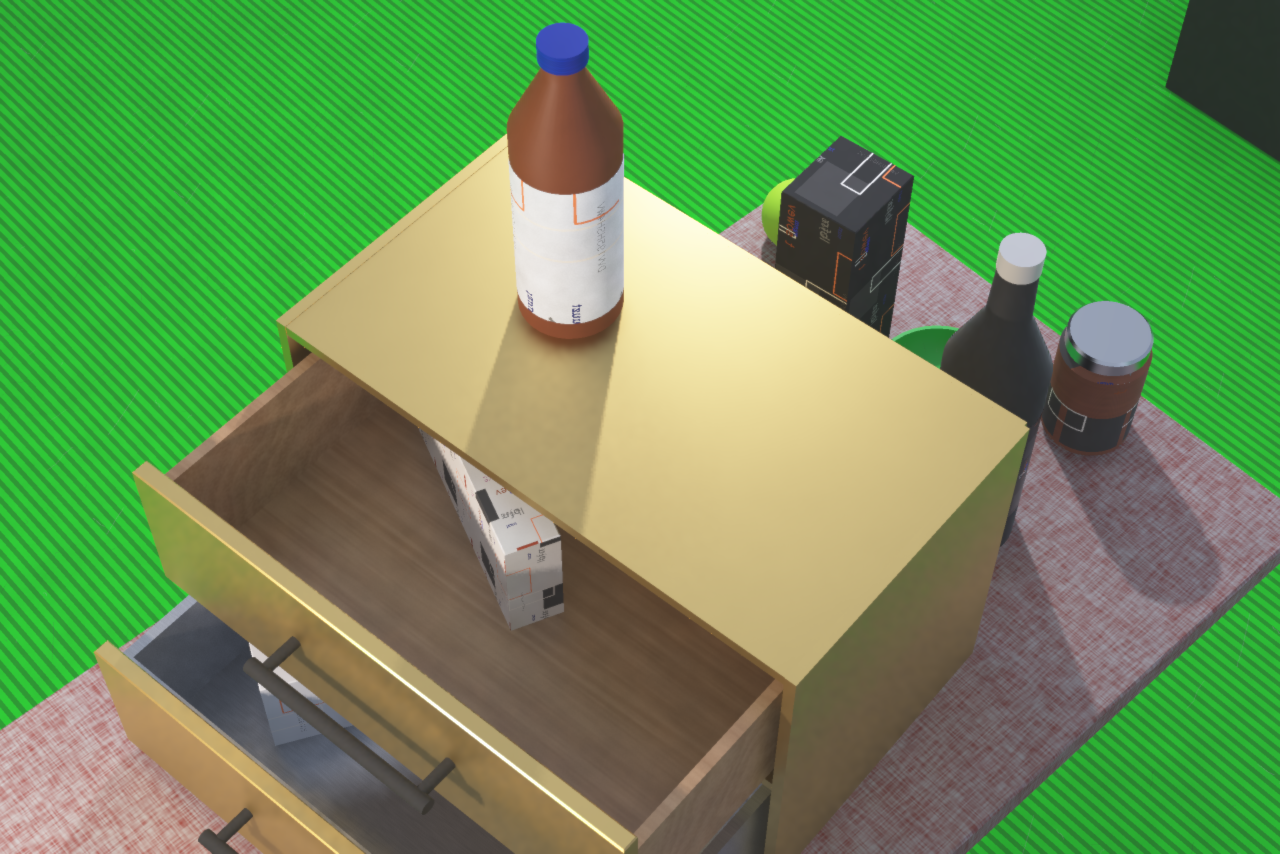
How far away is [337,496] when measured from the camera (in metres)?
1.412

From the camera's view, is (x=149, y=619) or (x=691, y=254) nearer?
(x=691, y=254)

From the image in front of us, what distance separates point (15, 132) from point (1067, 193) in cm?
136.5

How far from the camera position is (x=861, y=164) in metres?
1.516

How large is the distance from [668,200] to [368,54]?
48.4cm

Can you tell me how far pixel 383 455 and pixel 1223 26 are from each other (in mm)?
1587

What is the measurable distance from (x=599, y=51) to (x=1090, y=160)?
669 millimetres

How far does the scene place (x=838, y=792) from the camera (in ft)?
4.593

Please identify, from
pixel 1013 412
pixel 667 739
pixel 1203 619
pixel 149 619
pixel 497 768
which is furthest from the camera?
pixel 149 619

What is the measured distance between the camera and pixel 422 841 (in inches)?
55.06

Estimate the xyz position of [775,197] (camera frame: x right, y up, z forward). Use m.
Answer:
(0.112, 0.189, 1.707)

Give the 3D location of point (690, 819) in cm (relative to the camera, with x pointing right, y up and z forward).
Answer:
(2.9, -22.8, 120.3)

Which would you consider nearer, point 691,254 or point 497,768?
point 497,768

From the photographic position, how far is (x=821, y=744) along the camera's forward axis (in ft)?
4.246

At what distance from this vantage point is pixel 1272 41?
8.432ft

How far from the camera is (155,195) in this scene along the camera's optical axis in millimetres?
2635

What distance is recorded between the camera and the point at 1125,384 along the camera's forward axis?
1.536m

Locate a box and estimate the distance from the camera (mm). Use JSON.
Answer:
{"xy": [847, 231], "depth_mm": 1480}
